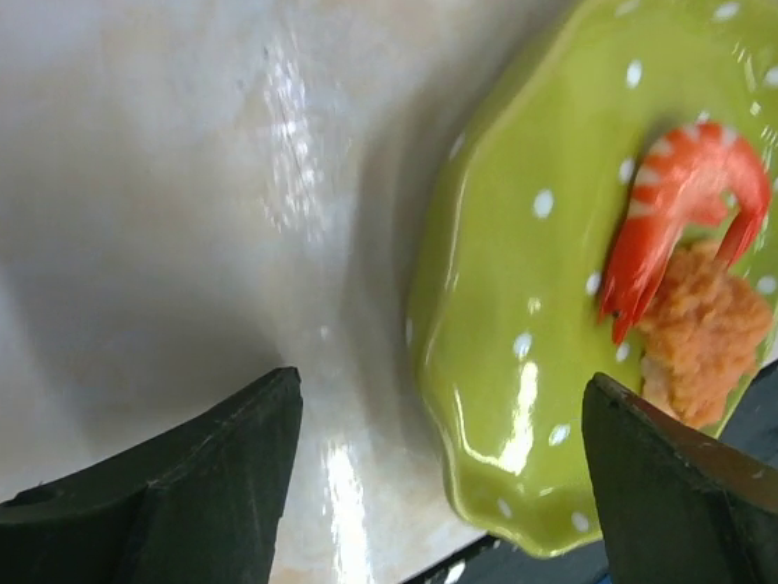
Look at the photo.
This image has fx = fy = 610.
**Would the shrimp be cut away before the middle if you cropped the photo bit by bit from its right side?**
Yes.

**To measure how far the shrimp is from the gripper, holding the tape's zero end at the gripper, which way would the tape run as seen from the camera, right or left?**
Right.

